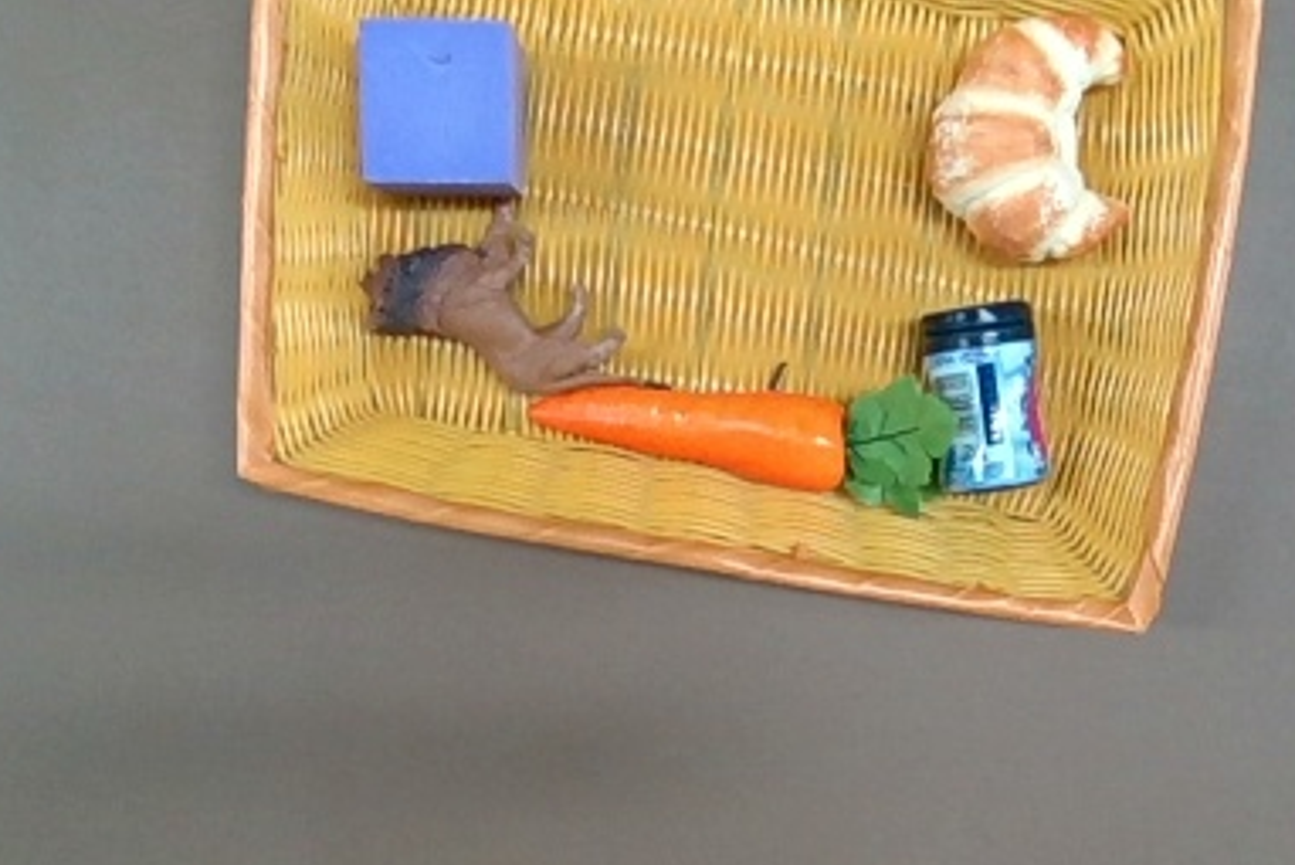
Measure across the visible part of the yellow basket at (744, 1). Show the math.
True size ≈ 39.5 cm
Edges: (250, 117), (1226, 280)
Apparent size = √((1226 - 250)² + (280 - 117)²) = 990 px
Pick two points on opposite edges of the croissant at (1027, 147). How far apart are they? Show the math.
True size ≈ 9.7 cm
Edges: (1025, 22), (1030, 262)
Apparent size = √((1030 - 1025)² + (262 - 22)²) = 240 px
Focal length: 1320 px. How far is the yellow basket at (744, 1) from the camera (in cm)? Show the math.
Depth = focal length × true size / apparent size = 1320 × 39.5 / 990 = 52.7 cm
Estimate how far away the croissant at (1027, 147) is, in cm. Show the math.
Depth = focal length × true size / apparent size = 1320 × 9.7 / 240 = 53.3 cm
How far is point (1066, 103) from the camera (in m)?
0.546
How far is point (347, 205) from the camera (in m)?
0.564
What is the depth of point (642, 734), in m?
0.609
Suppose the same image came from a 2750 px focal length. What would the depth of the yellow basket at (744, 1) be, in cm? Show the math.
Depth = focal length × true size / apparent size = 2750 × 39.5 / 990 = 109.7 cm
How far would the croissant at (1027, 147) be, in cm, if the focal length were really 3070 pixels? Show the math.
Depth = focal length × true size / apparent size = 3070 × 9.7 / 240 = 124.1 cm
